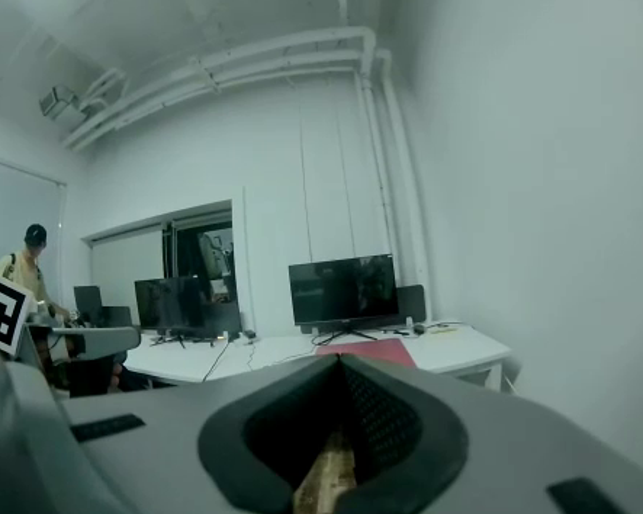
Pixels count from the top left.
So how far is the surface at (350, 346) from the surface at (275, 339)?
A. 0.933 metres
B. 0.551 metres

B

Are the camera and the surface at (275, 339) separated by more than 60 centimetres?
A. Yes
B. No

A

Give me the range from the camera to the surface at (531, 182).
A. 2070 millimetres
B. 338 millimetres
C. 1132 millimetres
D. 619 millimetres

D

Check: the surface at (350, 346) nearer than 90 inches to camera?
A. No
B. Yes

B

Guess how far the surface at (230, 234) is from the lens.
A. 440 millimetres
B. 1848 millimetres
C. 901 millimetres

B

